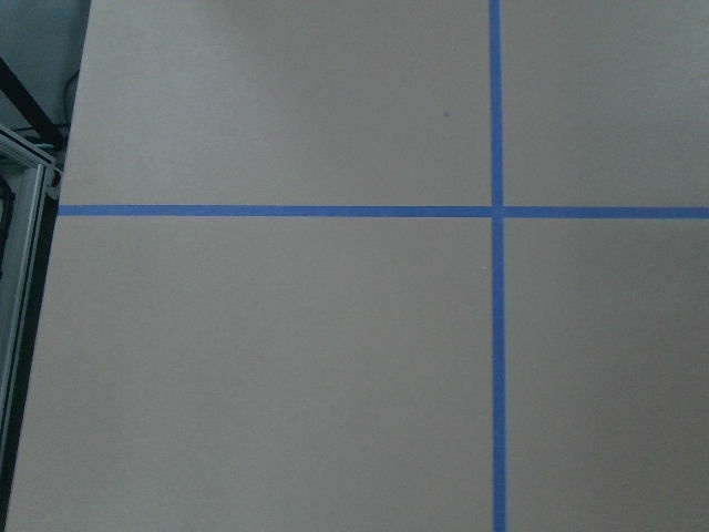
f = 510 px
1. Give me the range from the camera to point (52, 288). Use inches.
17.9 in.
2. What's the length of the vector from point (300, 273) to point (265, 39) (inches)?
9.0 in.
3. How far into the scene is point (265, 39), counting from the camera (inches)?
19.2 in.
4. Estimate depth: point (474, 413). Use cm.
41.0 cm.
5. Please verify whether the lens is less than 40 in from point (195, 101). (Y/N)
Y.
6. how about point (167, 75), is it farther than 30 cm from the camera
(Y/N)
Y.
